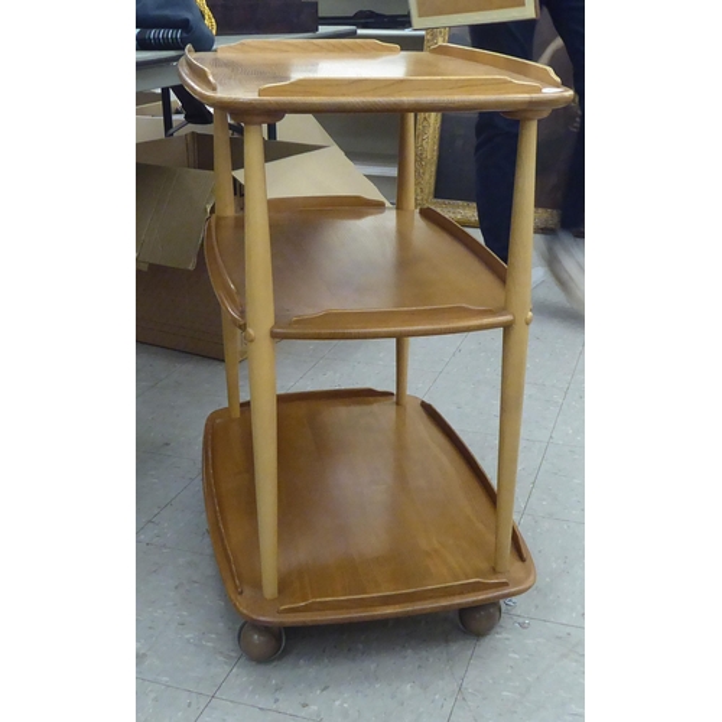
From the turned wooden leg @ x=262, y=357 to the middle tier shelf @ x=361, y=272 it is 0.24 m.
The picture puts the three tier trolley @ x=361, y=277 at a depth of 1.62 m.
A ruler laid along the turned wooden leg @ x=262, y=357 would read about 0.57 m.
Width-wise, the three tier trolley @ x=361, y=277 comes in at 0.41 m.
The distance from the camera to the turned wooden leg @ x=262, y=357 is 1.47 m.
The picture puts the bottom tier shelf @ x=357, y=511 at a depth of 1.74 m.
